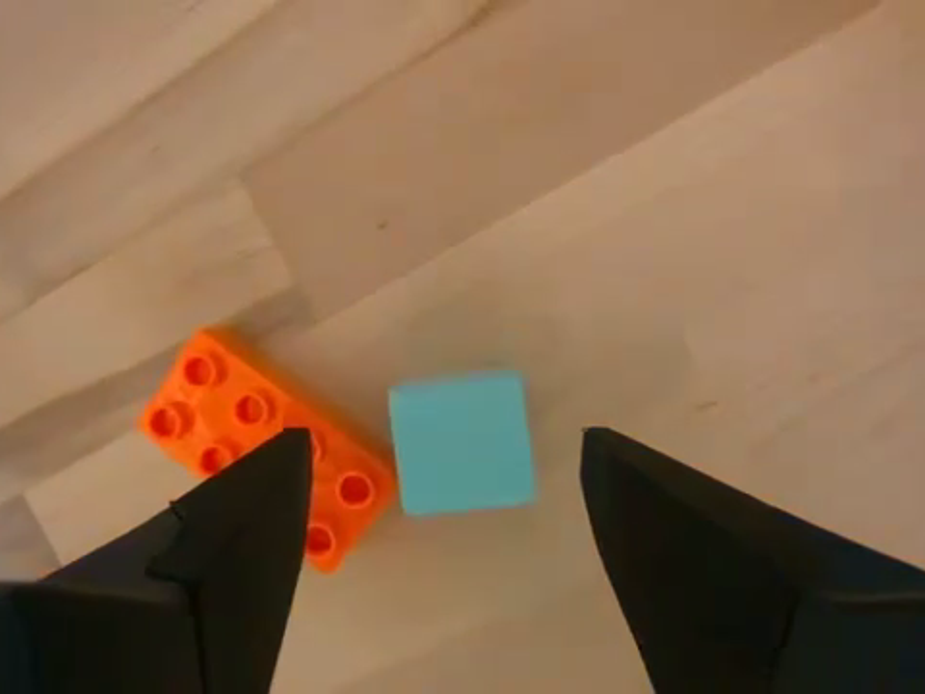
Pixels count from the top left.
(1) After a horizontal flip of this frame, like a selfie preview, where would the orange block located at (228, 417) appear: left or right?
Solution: right
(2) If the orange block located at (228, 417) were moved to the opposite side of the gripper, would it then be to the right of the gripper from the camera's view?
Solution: yes
